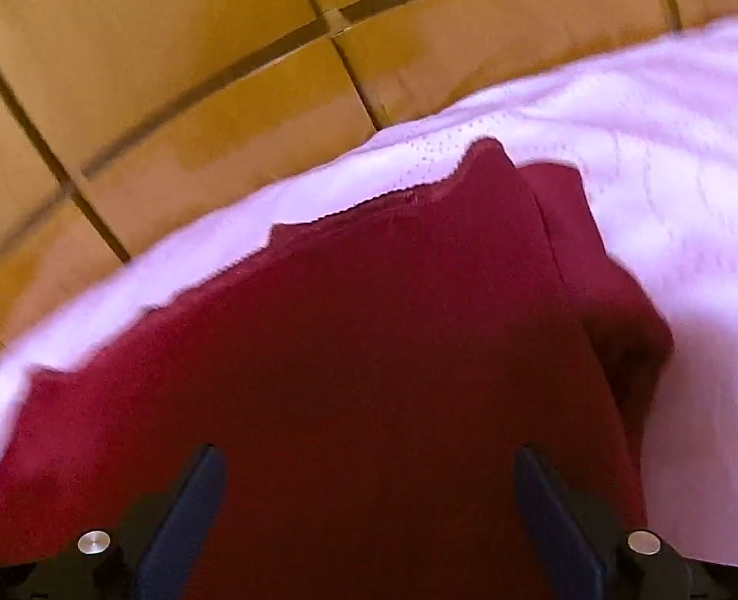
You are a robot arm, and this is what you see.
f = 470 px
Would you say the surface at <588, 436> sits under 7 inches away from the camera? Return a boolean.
true
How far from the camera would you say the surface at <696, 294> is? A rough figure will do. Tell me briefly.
Maybe 7 inches.
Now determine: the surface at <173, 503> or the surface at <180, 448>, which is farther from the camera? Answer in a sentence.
The surface at <180, 448> is further.
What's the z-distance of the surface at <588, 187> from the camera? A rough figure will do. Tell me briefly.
Maybe 10 inches.
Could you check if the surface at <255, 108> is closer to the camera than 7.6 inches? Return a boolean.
false
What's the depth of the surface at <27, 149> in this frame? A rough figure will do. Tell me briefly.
19 inches or so.
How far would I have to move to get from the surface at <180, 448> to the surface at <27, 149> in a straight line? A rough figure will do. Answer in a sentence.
The distance is about 21 inches.
